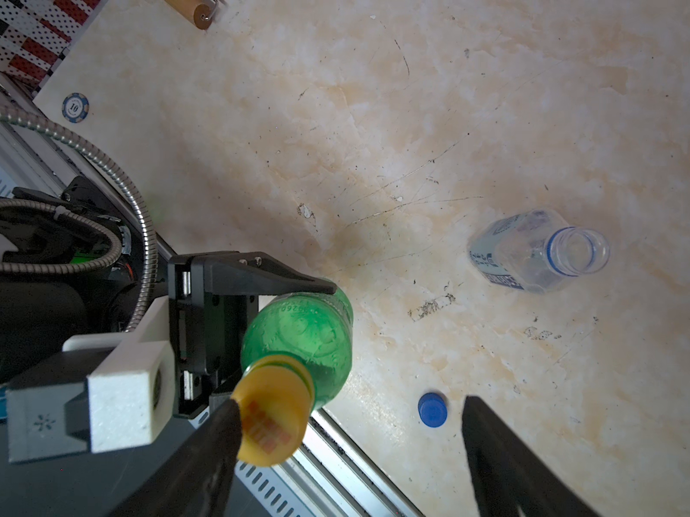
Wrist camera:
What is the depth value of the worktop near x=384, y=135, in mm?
360 mm.
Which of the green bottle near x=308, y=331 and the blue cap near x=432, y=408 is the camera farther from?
The blue cap.
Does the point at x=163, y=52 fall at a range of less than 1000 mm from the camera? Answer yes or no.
Yes.
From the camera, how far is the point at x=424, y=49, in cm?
35.7 cm.
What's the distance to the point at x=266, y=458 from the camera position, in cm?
10.3 cm.
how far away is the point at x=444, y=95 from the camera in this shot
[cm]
35.2 cm.
